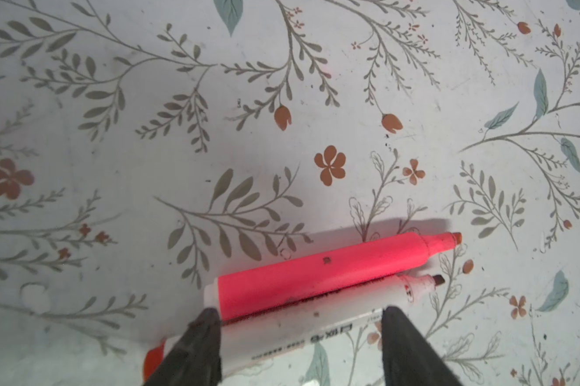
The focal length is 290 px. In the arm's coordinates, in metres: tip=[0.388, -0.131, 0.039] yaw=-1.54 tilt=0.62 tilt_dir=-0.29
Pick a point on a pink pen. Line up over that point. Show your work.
Pink pen: pixel (246, 293)
Spot straight below the gripper: (287, 298)
Offset right in the image ~ -0.017 m
Offset up in the image ~ 0.003 m
Image right, in the arm's axes = (cos(yaw), sin(yaw)) = (cos(-1.54), sin(-1.54)) = (0.031, -1.000)
Image up, in the arm's axes = (-sin(yaw), cos(yaw)) = (1.000, 0.031)
Move = offset right * image right + offset up * image up = -0.017 * (0.031, -1.000) + 0.003 * (1.000, 0.031) = (0.002, 0.017) m
New position = tip + move = (0.388, -0.131) + (0.002, 0.017) = (0.390, -0.114) m
Distance to move = sqrt(0.002**2 + 0.017**2) = 0.017 m
Already lined up (within 0.02 m)? 0.017 < 0.02, so yes
